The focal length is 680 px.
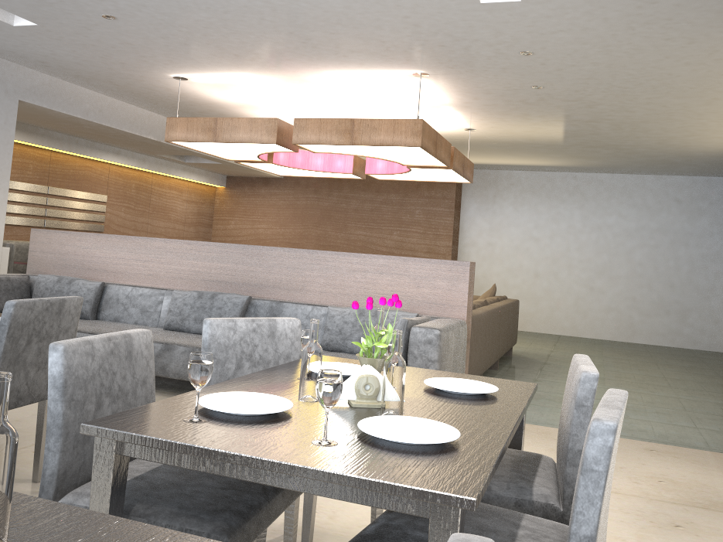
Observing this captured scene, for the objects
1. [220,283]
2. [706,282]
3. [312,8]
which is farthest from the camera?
[706,282]

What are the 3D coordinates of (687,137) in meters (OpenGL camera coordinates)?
(3.47, 1.42, -7.17)

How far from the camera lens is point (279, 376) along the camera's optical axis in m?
2.01

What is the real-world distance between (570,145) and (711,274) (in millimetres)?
3385

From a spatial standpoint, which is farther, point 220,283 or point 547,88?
point 547,88

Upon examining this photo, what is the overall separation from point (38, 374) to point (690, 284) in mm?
9519

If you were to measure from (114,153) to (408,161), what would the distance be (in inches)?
183

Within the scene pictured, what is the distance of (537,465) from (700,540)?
1254mm

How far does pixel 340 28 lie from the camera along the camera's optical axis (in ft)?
14.6

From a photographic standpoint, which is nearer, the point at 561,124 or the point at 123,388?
the point at 123,388

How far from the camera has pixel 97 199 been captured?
9133 millimetres

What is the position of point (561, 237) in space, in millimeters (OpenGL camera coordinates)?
(3075, 516, -10540)

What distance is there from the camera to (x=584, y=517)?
118cm

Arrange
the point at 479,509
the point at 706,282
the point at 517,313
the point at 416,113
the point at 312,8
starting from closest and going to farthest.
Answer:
the point at 479,509 < the point at 312,8 < the point at 416,113 < the point at 517,313 < the point at 706,282

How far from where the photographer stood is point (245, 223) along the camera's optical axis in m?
11.7

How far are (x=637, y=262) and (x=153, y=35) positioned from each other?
25.8ft

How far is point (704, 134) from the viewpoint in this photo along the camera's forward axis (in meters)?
6.96

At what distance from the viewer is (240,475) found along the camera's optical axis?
130 cm

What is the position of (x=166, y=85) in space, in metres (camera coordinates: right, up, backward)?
(-1.91, 1.81, -6.55)

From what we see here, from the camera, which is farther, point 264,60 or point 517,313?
point 517,313

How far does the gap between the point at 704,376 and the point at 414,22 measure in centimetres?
517

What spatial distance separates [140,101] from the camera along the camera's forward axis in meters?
7.45

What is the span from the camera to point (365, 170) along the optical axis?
763 cm
